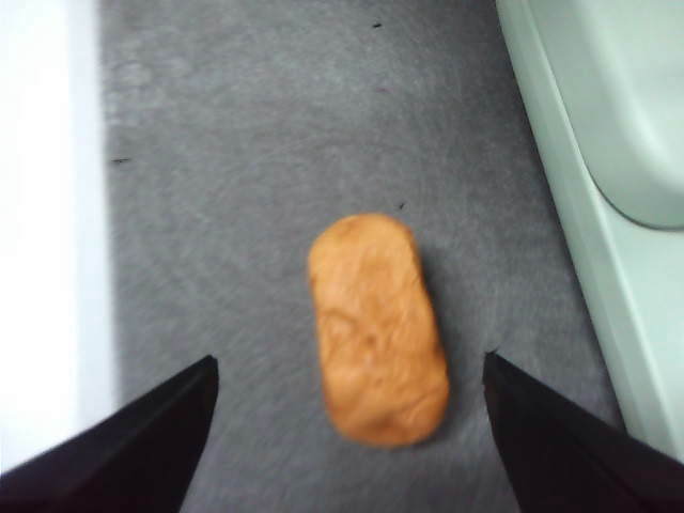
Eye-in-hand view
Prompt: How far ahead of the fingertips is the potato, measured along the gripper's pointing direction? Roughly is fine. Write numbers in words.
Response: two inches

